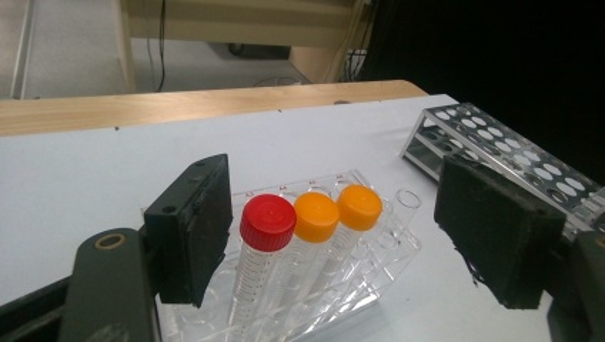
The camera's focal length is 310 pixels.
narrower than 3 centimetres, the red cap at (267,224)?
Answer:
yep
Find the distance between the red cap at (267,224) and the camera. Answer in centimeters.
Answer:
11.4
